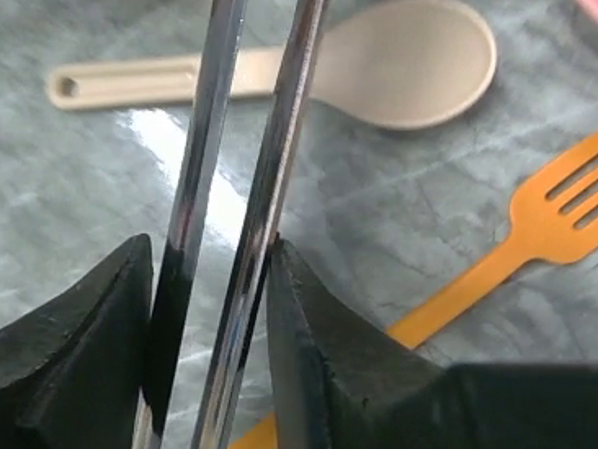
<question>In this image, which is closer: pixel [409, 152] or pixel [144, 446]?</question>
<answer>pixel [144, 446]</answer>
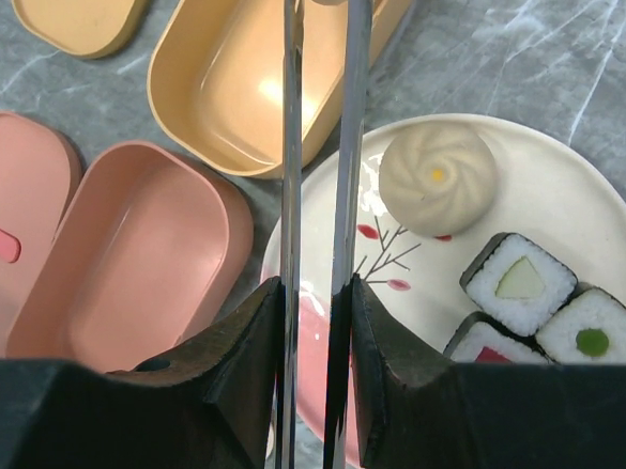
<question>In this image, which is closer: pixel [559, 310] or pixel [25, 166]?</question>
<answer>pixel [559, 310]</answer>
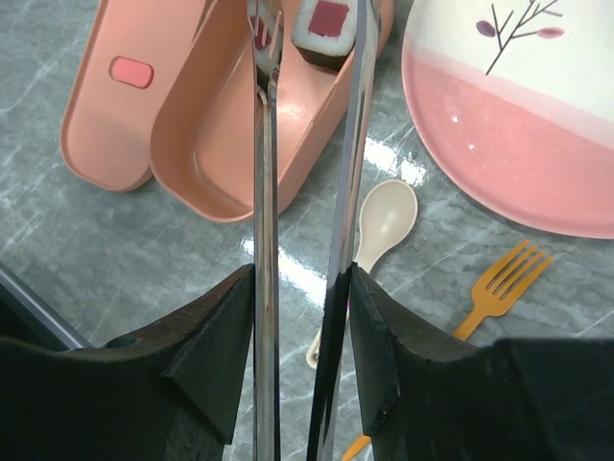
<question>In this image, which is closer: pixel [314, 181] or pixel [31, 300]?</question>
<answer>pixel [314, 181]</answer>
